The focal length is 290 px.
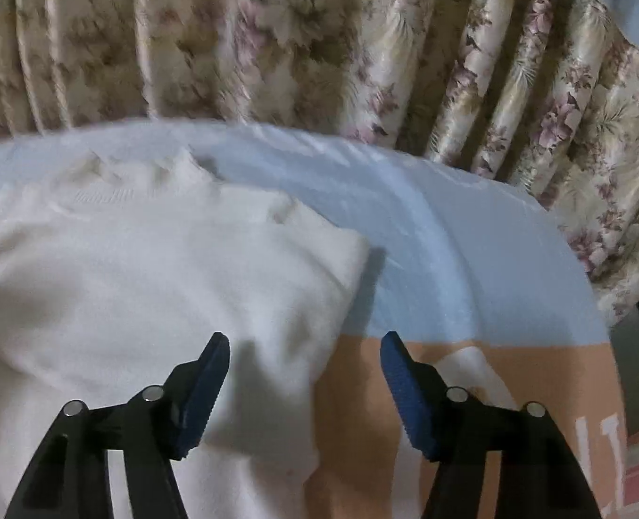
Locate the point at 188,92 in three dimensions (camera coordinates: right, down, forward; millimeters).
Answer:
(-261, -345, 480)

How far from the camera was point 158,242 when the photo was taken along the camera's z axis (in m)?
0.176

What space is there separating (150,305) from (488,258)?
25.7 cm

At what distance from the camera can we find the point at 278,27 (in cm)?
32.7

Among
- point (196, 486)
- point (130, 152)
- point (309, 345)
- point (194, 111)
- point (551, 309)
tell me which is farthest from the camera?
point (194, 111)

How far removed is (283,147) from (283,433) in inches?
10.31

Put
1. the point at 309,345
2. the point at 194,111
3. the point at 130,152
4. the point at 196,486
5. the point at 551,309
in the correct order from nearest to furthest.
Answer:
the point at 196,486 → the point at 309,345 → the point at 551,309 → the point at 130,152 → the point at 194,111

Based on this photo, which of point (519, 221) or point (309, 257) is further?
point (519, 221)

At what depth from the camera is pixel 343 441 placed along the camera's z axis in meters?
0.122

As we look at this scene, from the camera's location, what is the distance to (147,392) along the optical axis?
2.65 inches

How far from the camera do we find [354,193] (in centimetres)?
25.0

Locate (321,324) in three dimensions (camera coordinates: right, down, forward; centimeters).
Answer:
(0.1, 3.5, 15.6)

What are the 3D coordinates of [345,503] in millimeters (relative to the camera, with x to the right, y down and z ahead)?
(14, 114, 100)

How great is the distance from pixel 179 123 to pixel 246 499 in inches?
14.78

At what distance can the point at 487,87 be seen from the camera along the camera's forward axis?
13.87 inches

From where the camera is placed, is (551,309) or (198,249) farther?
(551,309)

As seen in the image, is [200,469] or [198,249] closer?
[200,469]

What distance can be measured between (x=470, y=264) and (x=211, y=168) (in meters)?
0.241

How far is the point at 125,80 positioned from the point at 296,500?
755 millimetres

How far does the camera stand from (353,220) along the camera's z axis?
0.225 meters

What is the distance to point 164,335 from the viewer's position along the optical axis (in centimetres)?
13.5

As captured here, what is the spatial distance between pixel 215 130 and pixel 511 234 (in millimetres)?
344

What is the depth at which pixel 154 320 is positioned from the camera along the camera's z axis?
0.139 meters
